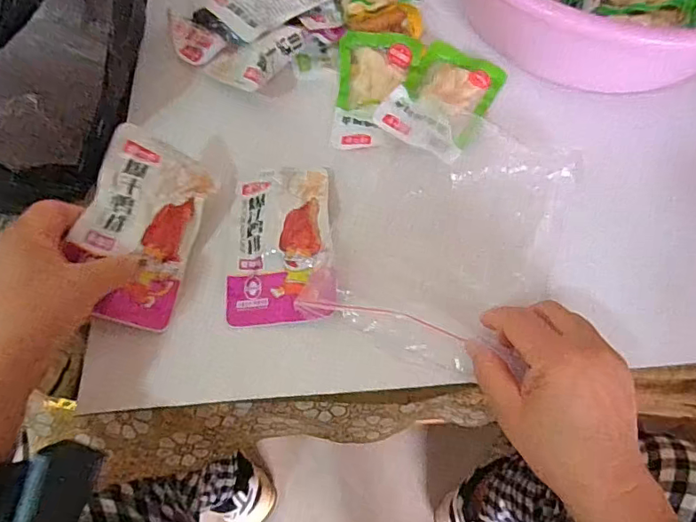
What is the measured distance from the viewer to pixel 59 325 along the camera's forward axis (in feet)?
0.970

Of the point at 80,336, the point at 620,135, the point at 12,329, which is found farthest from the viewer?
the point at 620,135

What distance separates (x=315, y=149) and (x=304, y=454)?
56.4cm

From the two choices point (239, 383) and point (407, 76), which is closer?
point (239, 383)

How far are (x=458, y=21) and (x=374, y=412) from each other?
408 millimetres

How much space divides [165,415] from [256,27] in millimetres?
356

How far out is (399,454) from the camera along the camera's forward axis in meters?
0.794

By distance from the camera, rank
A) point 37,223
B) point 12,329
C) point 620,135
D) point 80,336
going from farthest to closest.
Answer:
point 620,135
point 80,336
point 37,223
point 12,329

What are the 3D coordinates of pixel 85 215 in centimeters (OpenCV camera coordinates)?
(-17.9, -3.1, 34.7)

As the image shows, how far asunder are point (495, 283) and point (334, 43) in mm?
289

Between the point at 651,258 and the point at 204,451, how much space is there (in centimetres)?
38.6

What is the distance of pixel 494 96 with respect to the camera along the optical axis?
0.473m

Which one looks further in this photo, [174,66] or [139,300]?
[174,66]

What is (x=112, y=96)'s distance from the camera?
420 mm

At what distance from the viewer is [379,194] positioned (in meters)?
0.403

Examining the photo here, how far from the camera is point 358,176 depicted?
418 millimetres

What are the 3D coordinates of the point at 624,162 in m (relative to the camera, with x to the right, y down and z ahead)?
(0.246, -0.088, 0.437)

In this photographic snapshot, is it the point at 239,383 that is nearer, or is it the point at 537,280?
the point at 239,383

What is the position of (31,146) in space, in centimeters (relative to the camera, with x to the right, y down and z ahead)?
(-29.6, -10.7, 47.8)

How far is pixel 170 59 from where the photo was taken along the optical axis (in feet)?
1.591

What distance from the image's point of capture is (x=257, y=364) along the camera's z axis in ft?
1.138

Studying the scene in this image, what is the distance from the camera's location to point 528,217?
0.397 metres

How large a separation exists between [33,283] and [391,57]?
356 mm
